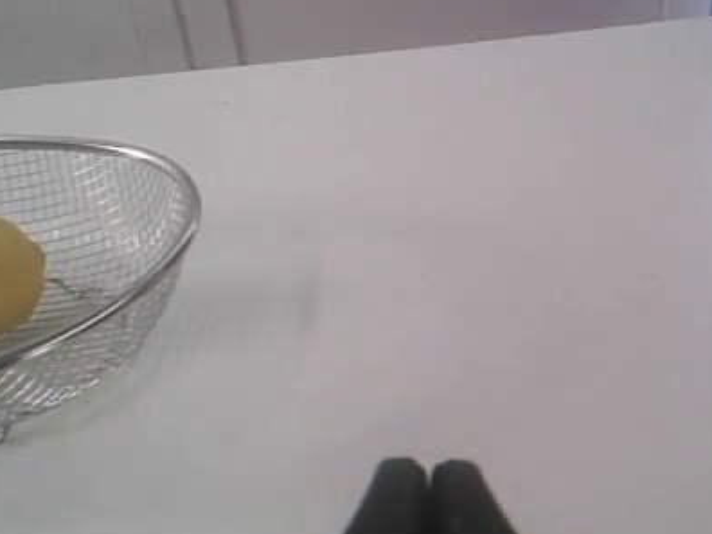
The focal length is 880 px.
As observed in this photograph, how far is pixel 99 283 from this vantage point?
467mm

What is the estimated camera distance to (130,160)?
0.458 m

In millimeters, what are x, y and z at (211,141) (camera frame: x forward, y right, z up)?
(608, -97, 84)

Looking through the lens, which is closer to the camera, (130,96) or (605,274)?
(605,274)

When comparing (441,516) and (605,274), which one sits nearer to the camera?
(441,516)

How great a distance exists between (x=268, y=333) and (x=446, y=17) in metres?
0.720

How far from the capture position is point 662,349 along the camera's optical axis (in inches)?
14.67

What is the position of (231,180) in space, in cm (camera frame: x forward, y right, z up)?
(55.4, -7.6, 5.3)

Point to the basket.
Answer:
(180, 232)

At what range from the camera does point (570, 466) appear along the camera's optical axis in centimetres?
32.4

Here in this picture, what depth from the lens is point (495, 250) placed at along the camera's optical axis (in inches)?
17.83

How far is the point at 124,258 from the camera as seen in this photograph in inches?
18.57

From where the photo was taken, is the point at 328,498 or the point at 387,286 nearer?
the point at 328,498

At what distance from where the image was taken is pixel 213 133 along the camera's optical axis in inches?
24.25

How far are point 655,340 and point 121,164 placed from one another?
0.911 feet

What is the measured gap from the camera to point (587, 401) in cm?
35.2

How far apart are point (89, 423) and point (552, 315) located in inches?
8.18

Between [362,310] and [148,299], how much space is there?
0.322 ft
